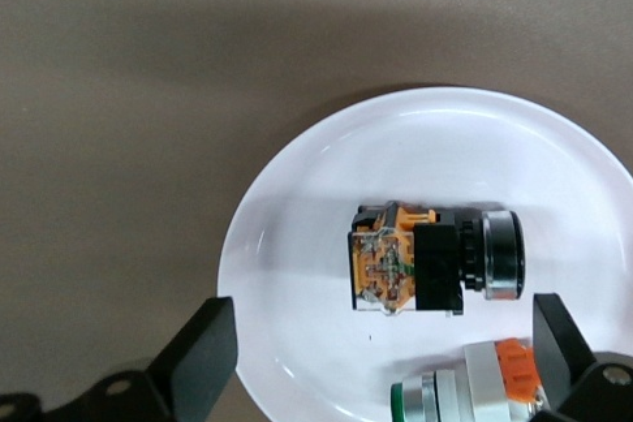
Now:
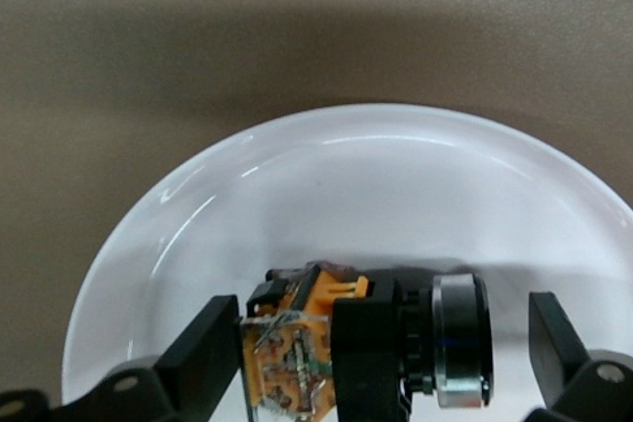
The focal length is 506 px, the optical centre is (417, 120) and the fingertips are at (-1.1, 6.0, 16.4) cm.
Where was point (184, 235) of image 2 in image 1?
[300, 181]
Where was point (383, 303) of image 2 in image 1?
[449, 226]
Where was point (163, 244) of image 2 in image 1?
[286, 187]
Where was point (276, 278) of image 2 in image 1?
[366, 211]
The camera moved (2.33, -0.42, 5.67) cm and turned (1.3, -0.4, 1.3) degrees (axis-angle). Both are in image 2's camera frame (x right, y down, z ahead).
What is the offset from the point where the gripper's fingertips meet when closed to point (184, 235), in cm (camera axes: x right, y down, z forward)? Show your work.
Match in image 1: (300, 181)
Lens distortion: small
With the camera's turn undone = (300, 181) rotated by (-1.3, 0.4, -1.3) degrees = (305, 195)
Shift in x = 305 - 184 = 121 px
Pixels from centre = 305 - 417 = -112 px
Depth = (focal length * move right - pixels from centre * move ahead) / shift = (506 * 2.33 - (-112) * 5.67) / 121 = (1178.98 - (-635.04)) / 121 = 1814.02 / 121 = 15.0 cm
Right of the camera = (x - centre x) * depth / focal length = (184 - 417) * 15.0 / 506 = -6.9 cm
Down from the camera = (y - centre y) * depth / focal length = (235 - 120) * 15.0 / 506 = 3.4 cm
Offset = (right, down, depth) - fingertips = (-6.9, 3.4, 15.0) - (-1.1, 6.0, 16.4) = (-5.8, -2.6, -1.4) cm
Between the fingers? no
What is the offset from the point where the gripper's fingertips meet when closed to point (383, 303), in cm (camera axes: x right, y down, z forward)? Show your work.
Match in image 1: (449, 226)
Lens distortion: small
With the camera's turn undone = (449, 226) rotated by (-1.3, 0.4, -1.3) degrees = (455, 237)
Shift in x = 455 - 383 = 72 px
Pixels from centre = 455 - 417 = 38 px
Depth = (focal length * move right - pixels from centre * move ahead) / shift = (506 * 2.33 - 38 * 5.67) / 72 = (1178.98 - 215.46) / 72 = 963.52 / 72 = 13.4 cm
Right of the camera = (x - centre x) * depth / focal length = (383 - 417) * 13.4 / 506 = -0.9 cm
Down from the camera = (y - centre y) * depth / focal length = (303 - 120) * 13.4 / 506 = 4.8 cm
Offset = (right, down, depth) - fingertips = (-0.9, 4.8, 13.4) - (-1.1, 6.0, 16.4) = (0.2, -1.2, -3.0) cm
Between the fingers? maybe
